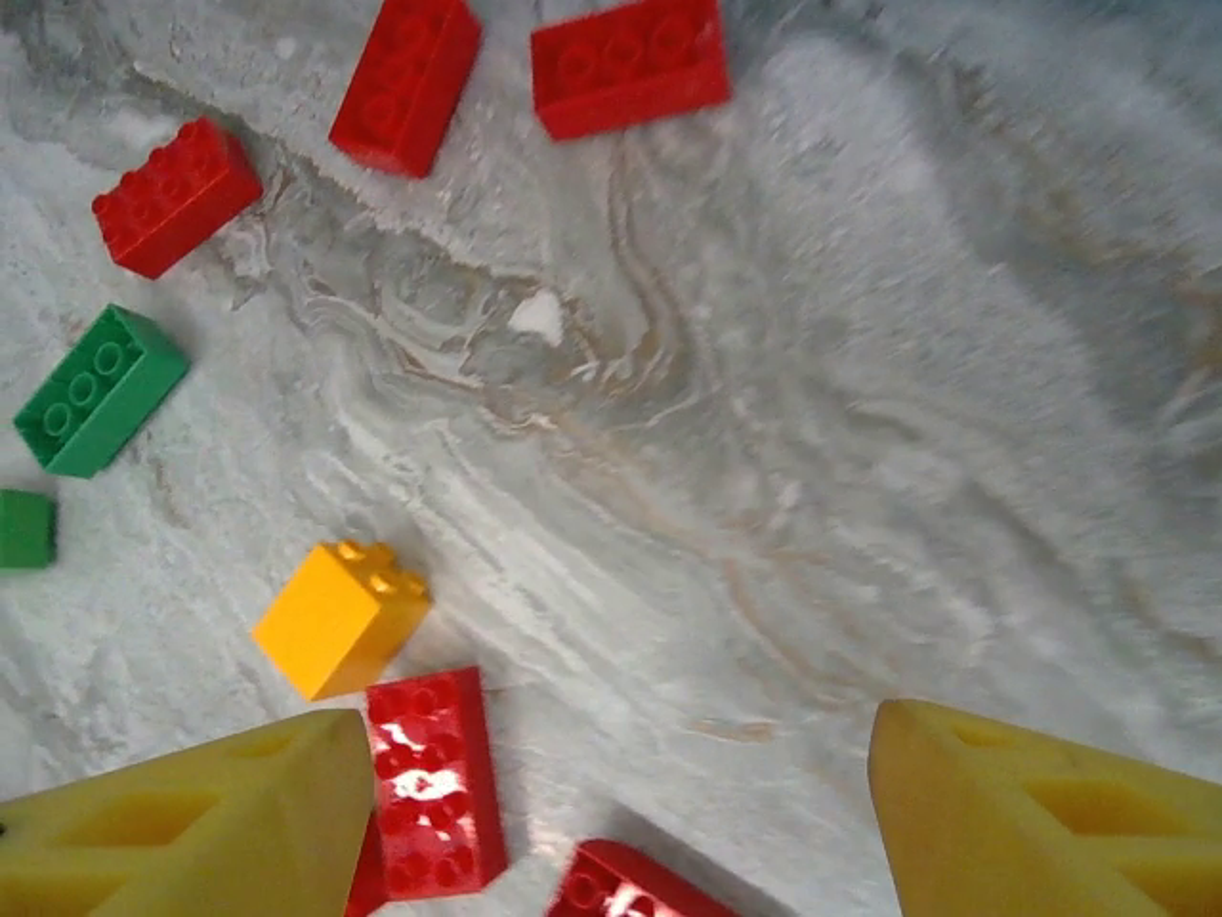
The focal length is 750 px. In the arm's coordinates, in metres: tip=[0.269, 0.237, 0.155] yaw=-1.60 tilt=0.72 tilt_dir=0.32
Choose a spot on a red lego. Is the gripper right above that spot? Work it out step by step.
Red lego: pixel (197, 180)
Spot straight below the gripper: (754, 677)
Offset right in the image ≈ -0.203 m
Offset up in the image ≈ 0.192 m
Image right, in the arm's axes = (cos(yaw), sin(yaw)) = (cos(-1.60), sin(-1.60)) = (-0.029, -1.000)
Image up, in the arm's axes = (-sin(yaw), cos(yaw)) = (1.000, -0.029)
Move = offset right · image right + offset up · image up = -0.203 · (-0.029, -1.000) + 0.192 · (1.000, -0.029) = (0.198, 0.197) m
Target = tip + move = (0.269, 0.237) + (0.198, 0.197) = (0.467, 0.434) m
Distance to move = √(0.198² + 0.197²) = 0.279 m
Lined up (within 0.02 m)? 0.279 ≥ 0.02, so no
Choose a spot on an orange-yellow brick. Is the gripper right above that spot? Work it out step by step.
Orange-yellow brick: pixel (346, 612)
Spot straight below the gripper: (754, 677)
Offset right in the image ≈ -0.119 m
Offset up in the image ≈ 0.022 m
Image right, in the arm's axes = (cos(yaw), sin(yaw)) = (cos(-1.60), sin(-1.60)) = (-0.029, -1.000)
Image up, in the arm's axes = (-sin(yaw), cos(yaw)) = (1.000, -0.029)
Move = offset right · image right + offset up · image up = -0.119 · (-0.029, -1.000) + 0.022 · (1.000, -0.029) = (0.025, 0.118) m
Target = tip + move = (0.269, 0.237) + (0.025, 0.118) = (0.294, 0.355) m
Distance to move = √(0.025² + 0.118²) = 0.121 m
Lined up (within 0.02 m)? 0.121 ≥ 0.02, so no
